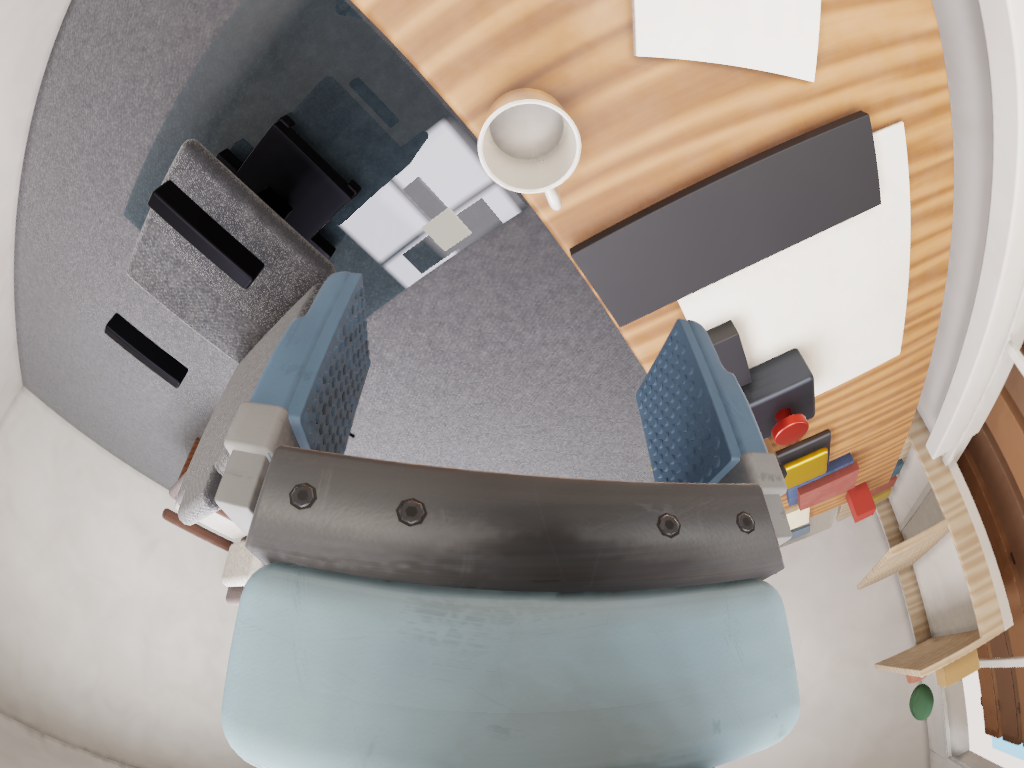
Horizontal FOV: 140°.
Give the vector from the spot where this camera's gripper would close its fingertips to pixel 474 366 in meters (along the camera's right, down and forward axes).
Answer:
(-0.159, -0.059, 1.618)

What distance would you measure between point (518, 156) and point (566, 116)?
11.8 cm

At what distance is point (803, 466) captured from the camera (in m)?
0.845

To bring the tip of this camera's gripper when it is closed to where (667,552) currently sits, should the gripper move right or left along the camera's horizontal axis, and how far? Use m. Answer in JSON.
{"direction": "right", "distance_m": 0.024}

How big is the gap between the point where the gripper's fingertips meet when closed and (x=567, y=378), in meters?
1.690

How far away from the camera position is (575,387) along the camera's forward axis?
1.847m

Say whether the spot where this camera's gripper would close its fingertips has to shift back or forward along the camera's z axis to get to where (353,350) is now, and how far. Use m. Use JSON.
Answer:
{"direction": "back", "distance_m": 0.020}

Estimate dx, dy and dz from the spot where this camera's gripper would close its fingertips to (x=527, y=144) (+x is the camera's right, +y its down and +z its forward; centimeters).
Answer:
(1.5, -24.3, 26.8)

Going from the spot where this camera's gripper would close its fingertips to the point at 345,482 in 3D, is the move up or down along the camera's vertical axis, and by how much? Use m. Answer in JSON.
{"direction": "down", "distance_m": 0.030}

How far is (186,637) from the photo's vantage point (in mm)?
2456

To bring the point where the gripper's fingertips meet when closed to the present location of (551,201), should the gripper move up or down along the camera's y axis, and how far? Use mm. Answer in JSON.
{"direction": "up", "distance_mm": 161}

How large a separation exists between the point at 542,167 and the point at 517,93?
3.29 inches

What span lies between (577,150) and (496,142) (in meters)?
0.117

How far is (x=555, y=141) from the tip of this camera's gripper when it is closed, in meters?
0.364

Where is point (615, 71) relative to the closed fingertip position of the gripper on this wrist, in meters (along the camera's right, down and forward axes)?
(0.105, -0.306, 0.206)

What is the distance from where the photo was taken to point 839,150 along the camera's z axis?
34.0 centimetres

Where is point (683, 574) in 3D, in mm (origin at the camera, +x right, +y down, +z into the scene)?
(28, 32, 60)

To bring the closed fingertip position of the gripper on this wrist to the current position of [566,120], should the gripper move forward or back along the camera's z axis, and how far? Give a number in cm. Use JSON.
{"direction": "forward", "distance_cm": 20.5}

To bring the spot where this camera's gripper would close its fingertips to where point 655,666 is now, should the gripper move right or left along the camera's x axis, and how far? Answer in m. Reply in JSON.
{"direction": "right", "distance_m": 0.019}

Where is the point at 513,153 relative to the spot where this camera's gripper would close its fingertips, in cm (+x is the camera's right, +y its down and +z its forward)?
(0.0, -23.6, 27.6)
